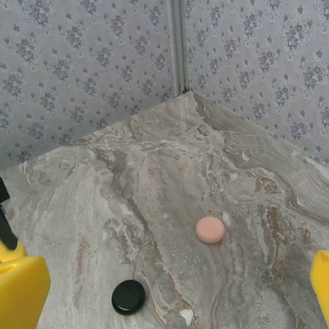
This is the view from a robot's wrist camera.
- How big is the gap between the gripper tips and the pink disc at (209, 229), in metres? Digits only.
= 0.376
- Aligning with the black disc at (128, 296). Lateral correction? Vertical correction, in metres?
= left: 0.071, down: 0.266
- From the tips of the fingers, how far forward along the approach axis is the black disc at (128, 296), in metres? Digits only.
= 0.199
